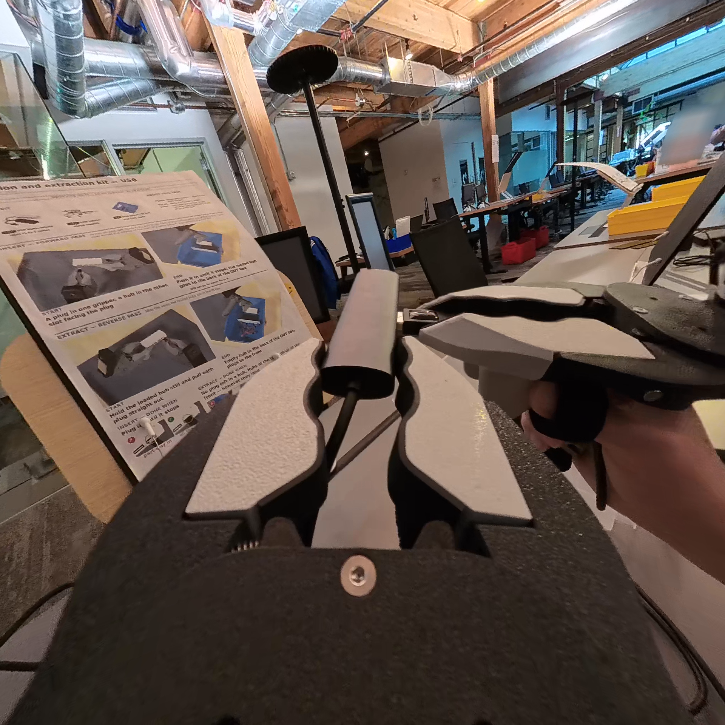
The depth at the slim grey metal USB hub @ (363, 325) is 13 centimeters.
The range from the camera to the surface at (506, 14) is 439 centimeters.
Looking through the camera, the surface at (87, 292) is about 34 centimeters away.
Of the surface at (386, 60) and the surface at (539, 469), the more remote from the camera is the surface at (386, 60).
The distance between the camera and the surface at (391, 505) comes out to 42 centimeters.
